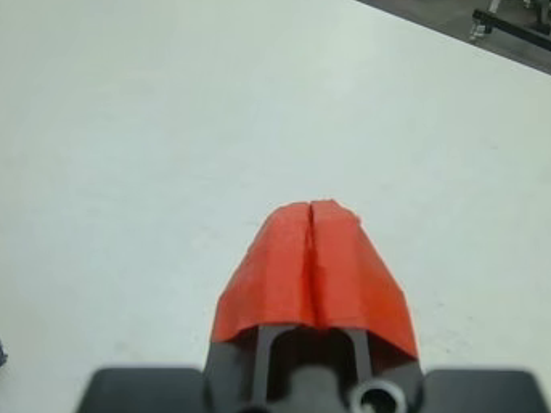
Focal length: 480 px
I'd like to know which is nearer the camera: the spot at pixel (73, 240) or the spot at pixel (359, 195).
the spot at pixel (73, 240)
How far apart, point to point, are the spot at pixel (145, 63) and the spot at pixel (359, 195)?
about 8.0 inches
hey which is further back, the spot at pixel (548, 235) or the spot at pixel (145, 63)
the spot at pixel (145, 63)
